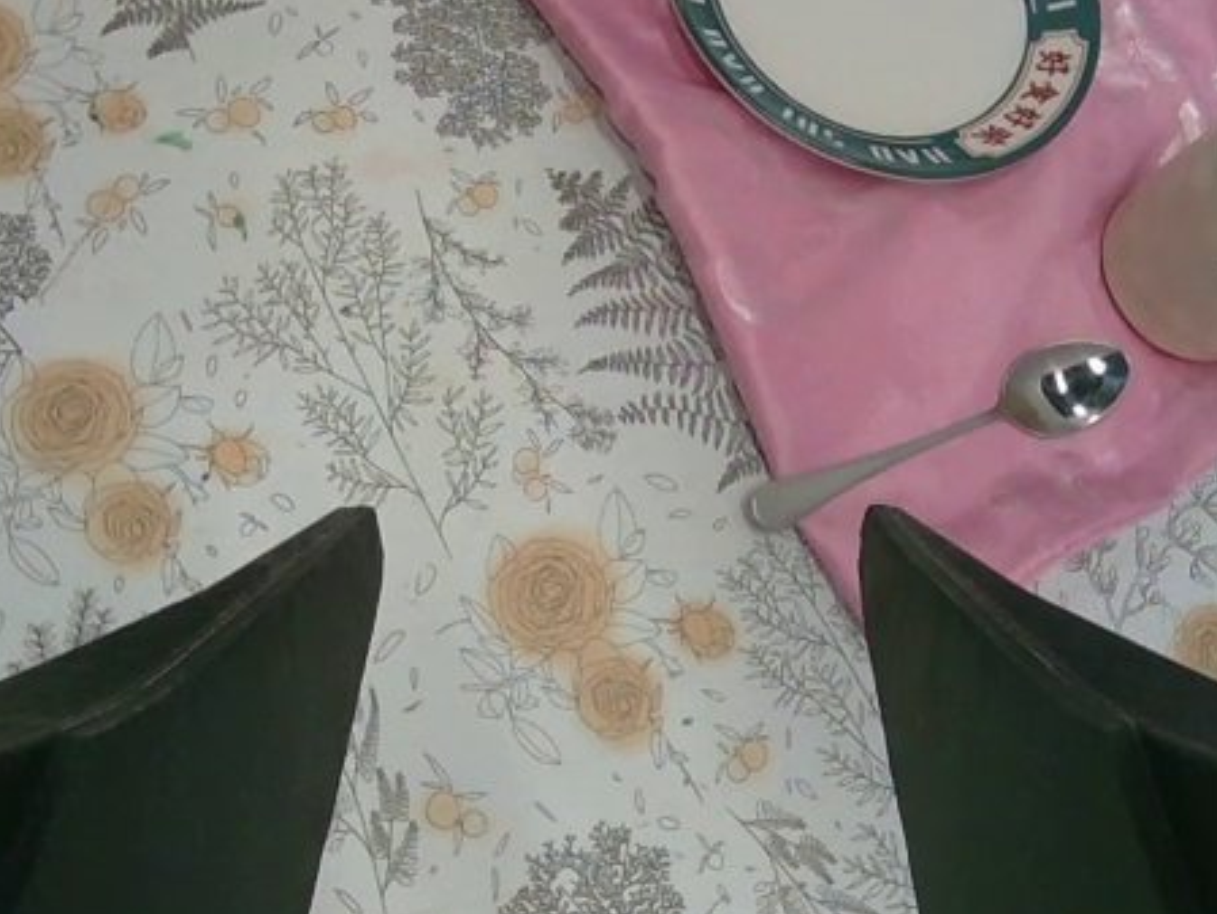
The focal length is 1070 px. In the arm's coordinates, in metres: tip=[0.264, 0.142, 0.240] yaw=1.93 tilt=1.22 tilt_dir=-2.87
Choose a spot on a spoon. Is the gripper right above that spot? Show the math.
Spoon: at (1063, 386)
Spot straight below the gripper: (473, 671)
Gap right in the picture ≈ 0.223 m
Gap up in the picture ≈ 0.111 m
Picture right, in the arm's axes = (cos(yaw), sin(yaw)) = (cos(1.93), sin(1.93)) = (-0.352, 0.936)
Picture up, in the arm's axes = (-sin(yaw), cos(yaw)) = (-0.936, -0.352)
Move = gap right · picture right + gap up · picture up = 0.223 · (-0.352, 0.936) + 0.111 · (-0.936, -0.352) = (-0.182, 0.170) m
Target = tip + move = (0.264, 0.142) + (-0.182, 0.170) = (0.082, 0.312) m
Distance to move = √((-0.182)² + 0.170²) = 0.249 m
Lined up (within 0.02 m)? 0.249 ≥ 0.02, so no
